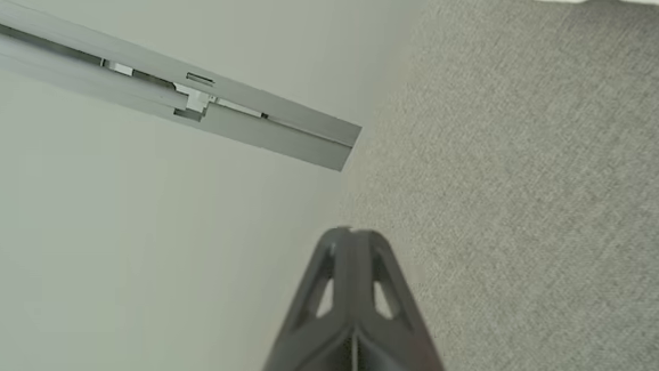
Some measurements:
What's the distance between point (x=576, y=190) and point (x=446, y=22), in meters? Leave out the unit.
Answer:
0.172
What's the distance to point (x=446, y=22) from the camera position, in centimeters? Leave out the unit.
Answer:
33.6
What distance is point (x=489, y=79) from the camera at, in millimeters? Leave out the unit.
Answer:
268
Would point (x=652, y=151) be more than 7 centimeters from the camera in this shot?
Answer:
Yes.
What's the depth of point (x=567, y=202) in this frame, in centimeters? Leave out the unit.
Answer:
19.8
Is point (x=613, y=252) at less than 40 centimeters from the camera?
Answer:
Yes.
